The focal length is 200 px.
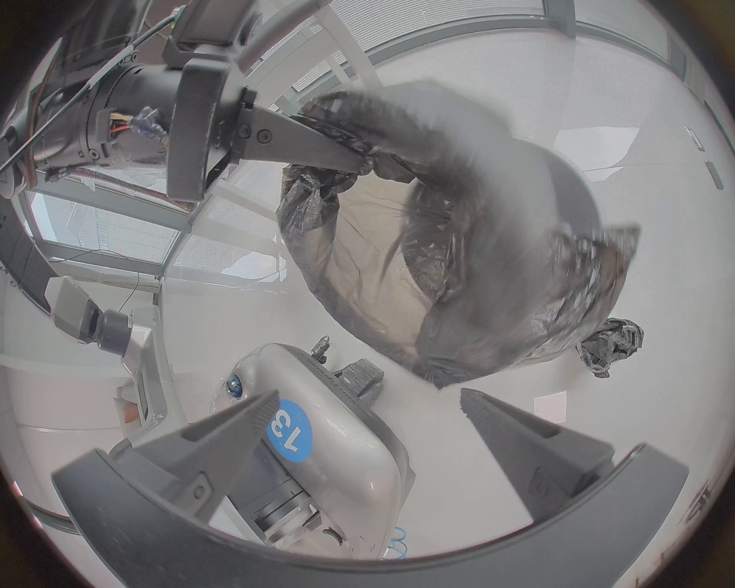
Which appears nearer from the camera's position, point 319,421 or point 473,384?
point 319,421

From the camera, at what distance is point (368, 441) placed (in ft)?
0.754

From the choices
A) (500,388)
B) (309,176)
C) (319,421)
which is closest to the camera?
(309,176)

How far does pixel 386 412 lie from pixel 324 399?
9.35 inches

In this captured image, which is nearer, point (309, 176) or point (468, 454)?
point (309, 176)

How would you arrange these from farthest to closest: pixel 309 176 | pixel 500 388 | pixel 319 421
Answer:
pixel 500 388 → pixel 319 421 → pixel 309 176

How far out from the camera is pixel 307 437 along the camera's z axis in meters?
0.236

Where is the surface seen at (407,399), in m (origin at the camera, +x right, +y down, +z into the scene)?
(0.091, 0.237, 0.416)

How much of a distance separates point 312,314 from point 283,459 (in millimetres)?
387

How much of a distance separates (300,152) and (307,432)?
309 millimetres

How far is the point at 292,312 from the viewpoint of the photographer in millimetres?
614

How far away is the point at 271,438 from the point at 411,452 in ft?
1.070

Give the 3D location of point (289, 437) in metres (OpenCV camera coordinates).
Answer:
(-0.114, 0.209, 0.244)

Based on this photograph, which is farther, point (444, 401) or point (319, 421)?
point (444, 401)

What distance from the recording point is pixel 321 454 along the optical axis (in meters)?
0.226

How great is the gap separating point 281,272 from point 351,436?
0.582 m

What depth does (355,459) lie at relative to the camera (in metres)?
0.219

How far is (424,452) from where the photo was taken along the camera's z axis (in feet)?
1.238

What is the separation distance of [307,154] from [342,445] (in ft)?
1.011

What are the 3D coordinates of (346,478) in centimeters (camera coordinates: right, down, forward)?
(-2.9, 25.2, 21.3)

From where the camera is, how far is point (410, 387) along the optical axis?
41.6cm

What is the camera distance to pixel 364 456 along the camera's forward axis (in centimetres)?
22.0

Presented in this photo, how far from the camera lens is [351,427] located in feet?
0.788
